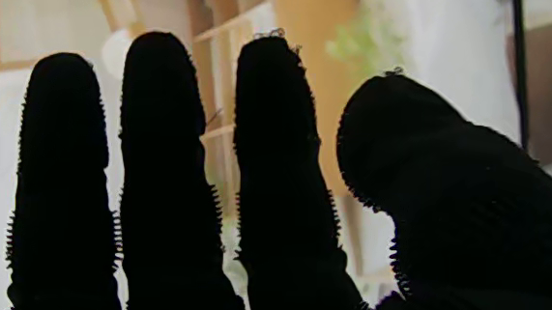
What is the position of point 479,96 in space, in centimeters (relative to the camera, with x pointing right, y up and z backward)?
(30.7, 9.3, -85.2)

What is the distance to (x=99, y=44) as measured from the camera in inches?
19.45

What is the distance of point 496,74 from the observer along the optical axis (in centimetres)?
87.3

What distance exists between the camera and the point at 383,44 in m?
0.71

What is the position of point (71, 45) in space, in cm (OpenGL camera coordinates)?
(-19.7, 10.5, -48.1)

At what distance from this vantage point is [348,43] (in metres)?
0.68

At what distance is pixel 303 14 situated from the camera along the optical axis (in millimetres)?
623

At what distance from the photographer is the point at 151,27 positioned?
51.7 centimetres

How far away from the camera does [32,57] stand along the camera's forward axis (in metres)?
0.47

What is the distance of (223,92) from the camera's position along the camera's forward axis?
1.932ft

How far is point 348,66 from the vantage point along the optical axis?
2.238 feet

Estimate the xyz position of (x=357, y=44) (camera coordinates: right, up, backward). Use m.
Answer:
(0.101, 0.141, -0.683)
